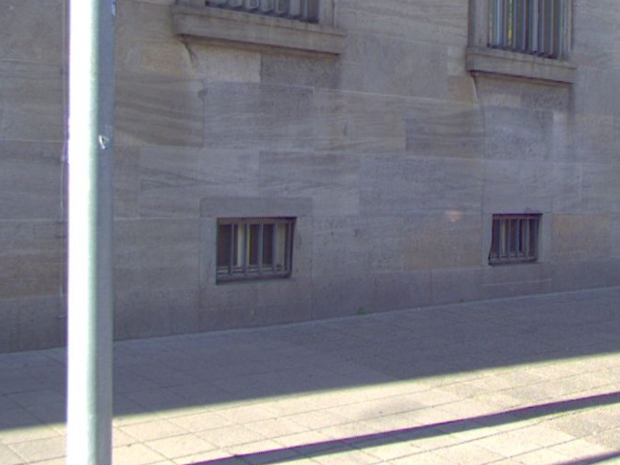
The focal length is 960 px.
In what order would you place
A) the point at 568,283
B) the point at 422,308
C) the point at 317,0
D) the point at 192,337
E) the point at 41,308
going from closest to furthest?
the point at 41,308
the point at 192,337
the point at 317,0
the point at 422,308
the point at 568,283

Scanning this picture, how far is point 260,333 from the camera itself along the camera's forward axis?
781cm

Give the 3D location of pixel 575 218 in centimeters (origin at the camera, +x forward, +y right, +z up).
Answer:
(1077, 303, 15)

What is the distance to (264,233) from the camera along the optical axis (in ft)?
27.7

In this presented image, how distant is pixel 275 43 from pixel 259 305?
84.6 inches

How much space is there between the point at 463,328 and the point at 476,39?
3.05 meters

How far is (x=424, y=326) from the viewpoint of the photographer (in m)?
8.28

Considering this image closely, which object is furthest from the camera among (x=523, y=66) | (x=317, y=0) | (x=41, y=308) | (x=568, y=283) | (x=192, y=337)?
(x=568, y=283)

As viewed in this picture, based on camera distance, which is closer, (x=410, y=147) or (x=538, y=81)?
(x=410, y=147)

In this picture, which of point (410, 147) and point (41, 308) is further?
point (410, 147)

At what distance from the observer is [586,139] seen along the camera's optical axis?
10.8 m

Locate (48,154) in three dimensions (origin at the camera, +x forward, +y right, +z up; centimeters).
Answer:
(710, -189, 55)

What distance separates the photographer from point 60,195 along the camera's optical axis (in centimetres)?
716

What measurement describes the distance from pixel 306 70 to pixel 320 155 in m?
0.74

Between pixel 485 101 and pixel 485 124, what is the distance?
0.23 m

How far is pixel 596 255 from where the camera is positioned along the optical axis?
36.2 ft

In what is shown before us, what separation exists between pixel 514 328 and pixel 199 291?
106 inches

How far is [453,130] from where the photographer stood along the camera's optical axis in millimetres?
9552

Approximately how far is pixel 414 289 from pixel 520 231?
5.61 feet

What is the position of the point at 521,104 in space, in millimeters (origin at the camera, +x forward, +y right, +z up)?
(10161, 2294, 1325)

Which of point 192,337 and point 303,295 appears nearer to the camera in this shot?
point 192,337

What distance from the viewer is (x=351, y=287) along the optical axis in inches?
349

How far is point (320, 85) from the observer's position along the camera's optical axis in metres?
8.55
